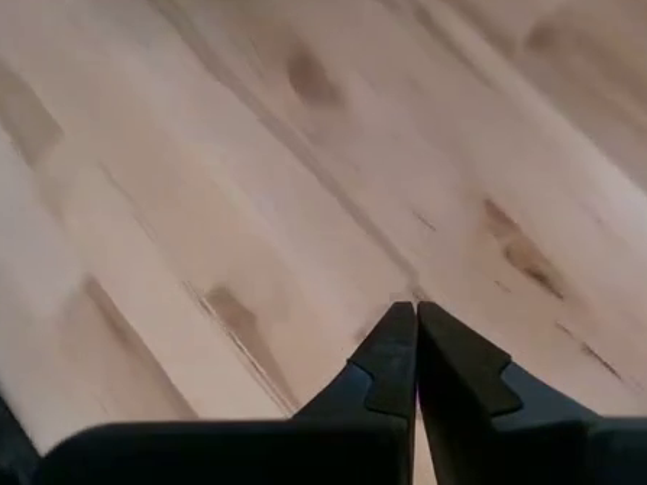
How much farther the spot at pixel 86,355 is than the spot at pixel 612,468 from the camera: 9.3 inches.
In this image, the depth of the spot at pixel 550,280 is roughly 7.2 inches.
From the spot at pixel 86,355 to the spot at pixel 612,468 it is 11.1 inches.
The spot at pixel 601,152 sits 6.9 inches from the camera.
